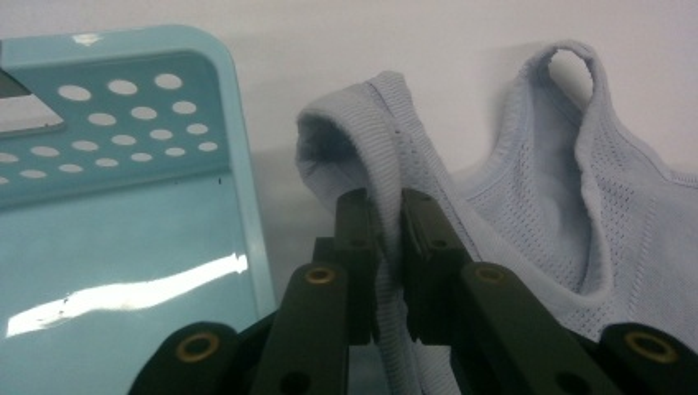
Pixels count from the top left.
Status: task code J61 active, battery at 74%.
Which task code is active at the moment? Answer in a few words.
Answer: Task code J61
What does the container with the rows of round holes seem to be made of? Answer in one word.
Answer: Plastic
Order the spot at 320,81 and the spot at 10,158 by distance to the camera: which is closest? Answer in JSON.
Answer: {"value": "spot at 10,158"}
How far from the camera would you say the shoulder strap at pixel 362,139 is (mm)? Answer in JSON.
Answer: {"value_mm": 96}
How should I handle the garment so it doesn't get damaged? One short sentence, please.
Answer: Hold it gently and avoid pulling hard on the knit fabric so it doesn't stretch.
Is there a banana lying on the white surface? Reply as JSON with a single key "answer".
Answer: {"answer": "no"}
